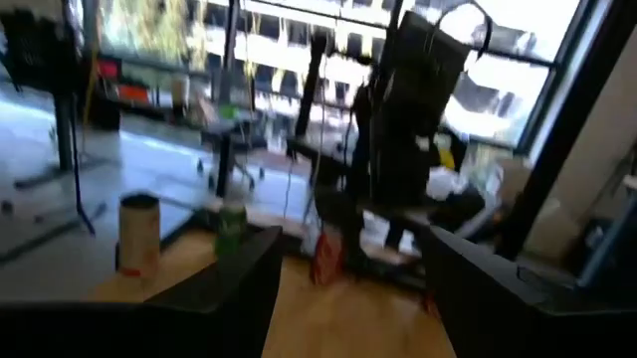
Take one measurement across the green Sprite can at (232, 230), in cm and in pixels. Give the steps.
Real span ≈ 5.8 cm
Edge pixels: (218, 228), (245, 232)
Span in pixels = √((245 - 218)² + (232 - 228)²) = 27 px
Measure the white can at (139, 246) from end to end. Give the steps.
Real span ≈ 13.9 cm
Edge pixels: (139, 193), (139, 276)
Span in pixels = 276 - 193 = 83 px
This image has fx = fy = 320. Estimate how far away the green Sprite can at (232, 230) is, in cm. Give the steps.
Distance from the camera = focal length · real span / span in pixels = 320 · 5.8 / 27 = 68.7 cm
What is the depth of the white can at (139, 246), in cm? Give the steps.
Distance from the camera = focal length · real span / span in pixels = 320 · 13.9 / 83 = 53.6 cm
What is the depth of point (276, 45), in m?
3.07
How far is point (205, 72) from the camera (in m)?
3.18
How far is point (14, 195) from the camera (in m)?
2.27
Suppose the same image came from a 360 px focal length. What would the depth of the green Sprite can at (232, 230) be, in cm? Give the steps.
Distance from the camera = focal length · real span / span in pixels = 360 · 5.8 / 27 = 77.3 cm
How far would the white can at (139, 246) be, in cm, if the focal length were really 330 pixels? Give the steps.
Distance from the camera = focal length · real span / span in pixels = 330 · 13.9 / 83 = 55.3 cm
